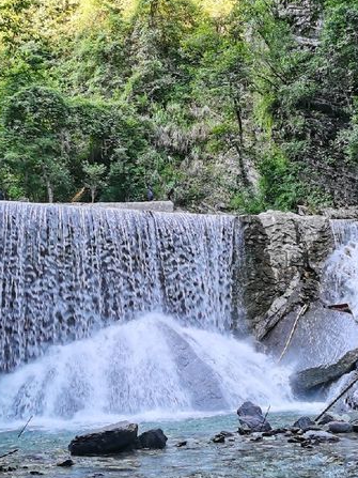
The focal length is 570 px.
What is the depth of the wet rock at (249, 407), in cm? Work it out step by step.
Opposite edges: (236, 411), (262, 412)
Actual size ~ 34.9 cm
Apparent size = sqrt((262 - 236)**2 + (412 - 411)**2) = 26 px
Distance from the camera = focal length * actual size / apparent size = 570 * 34.9 / 26 = 765.1 cm
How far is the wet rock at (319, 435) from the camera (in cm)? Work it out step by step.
Opposite edges: (303, 436), (338, 437)
Actual size ~ 37.4 cm
Apparent size = sqrt((338 - 303)**2 + (437 - 436)**2) = 35 px
Distance from the camera = focal length * actual size / apparent size = 570 * 37.4 / 35 = 609.1 cm
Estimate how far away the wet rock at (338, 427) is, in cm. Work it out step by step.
Opposite edges: (327, 427), (353, 427)
Actual size ~ 31.3 cm
Apparent size = 353 - 327 = 26 px
Distance from the camera = focal length * actual size / apparent size = 570 * 31.3 / 26 = 686.2 cm
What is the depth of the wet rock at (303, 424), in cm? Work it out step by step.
Opposite edges: (292, 425), (315, 425)
Actual size ~ 28.2 cm
Apparent size = 315 - 292 = 23 px
Distance from the camera = focal length * actual size / apparent size = 570 * 28.2 / 23 = 698.9 cm
